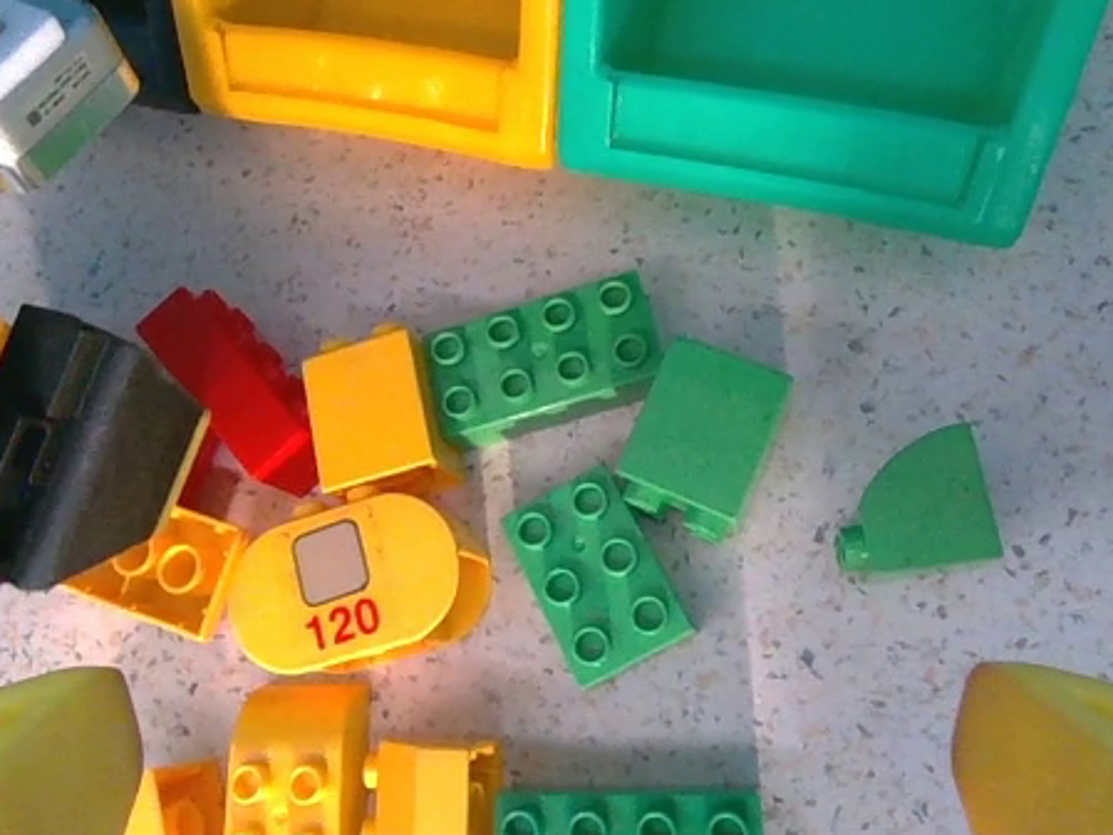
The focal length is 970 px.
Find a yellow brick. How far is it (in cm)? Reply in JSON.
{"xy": [303, 737], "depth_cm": 25.1}
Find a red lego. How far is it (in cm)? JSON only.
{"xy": [204, 340], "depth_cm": 27.9}
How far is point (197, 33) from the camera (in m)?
0.288
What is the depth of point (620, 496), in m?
0.248
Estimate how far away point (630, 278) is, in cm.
26.6
